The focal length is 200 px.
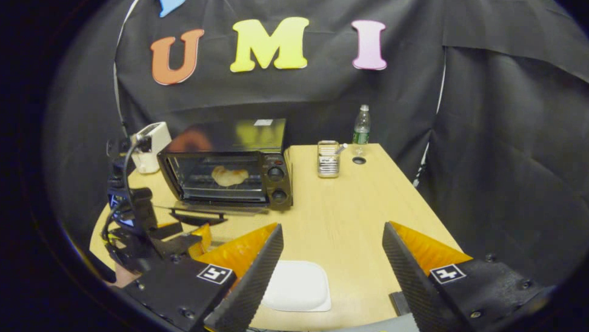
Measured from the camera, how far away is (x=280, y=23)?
0.640 m

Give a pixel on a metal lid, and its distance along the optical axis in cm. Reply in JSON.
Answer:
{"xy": [328, 159], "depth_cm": 59.9}

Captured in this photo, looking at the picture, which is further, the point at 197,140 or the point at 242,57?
the point at 242,57

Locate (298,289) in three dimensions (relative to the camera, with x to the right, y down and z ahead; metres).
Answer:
(-0.006, 0.251, 0.282)

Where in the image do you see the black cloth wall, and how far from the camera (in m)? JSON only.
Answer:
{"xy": [488, 129], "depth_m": 0.499}

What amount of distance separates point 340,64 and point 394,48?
0.313 meters

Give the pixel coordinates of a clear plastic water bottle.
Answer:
[361, 125]

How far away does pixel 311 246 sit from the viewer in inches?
14.65

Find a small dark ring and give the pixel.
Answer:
(358, 160)

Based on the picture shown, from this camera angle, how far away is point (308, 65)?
2.456ft

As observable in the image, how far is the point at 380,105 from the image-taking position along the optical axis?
2.787ft

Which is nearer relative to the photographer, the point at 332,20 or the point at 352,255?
the point at 352,255

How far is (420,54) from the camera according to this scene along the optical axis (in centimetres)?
68.8

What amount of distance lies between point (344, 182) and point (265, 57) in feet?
2.227

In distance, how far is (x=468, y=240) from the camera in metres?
0.606

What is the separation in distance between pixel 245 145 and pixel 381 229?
1.226 feet

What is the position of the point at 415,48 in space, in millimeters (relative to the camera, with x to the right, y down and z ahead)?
(593, -685, 678)

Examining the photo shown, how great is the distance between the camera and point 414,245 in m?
0.093

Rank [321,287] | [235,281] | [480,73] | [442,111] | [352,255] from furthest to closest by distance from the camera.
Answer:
[442,111] → [480,73] → [352,255] → [321,287] → [235,281]

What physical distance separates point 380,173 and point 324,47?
658mm

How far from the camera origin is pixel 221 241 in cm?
39.3

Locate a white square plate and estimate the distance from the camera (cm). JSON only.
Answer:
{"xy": [297, 287], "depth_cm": 28.7}
